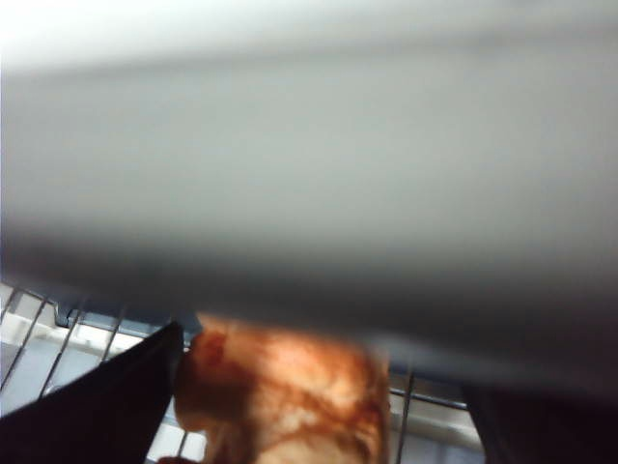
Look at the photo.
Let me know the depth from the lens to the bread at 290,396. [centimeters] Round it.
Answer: 9 cm.
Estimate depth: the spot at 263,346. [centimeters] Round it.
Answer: 10 cm.
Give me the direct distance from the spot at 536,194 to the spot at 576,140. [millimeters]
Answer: 16 mm.
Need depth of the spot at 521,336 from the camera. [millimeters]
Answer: 112 mm.
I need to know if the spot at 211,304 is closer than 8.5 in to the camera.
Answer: Yep.
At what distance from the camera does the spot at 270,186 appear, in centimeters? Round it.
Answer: 14 cm.
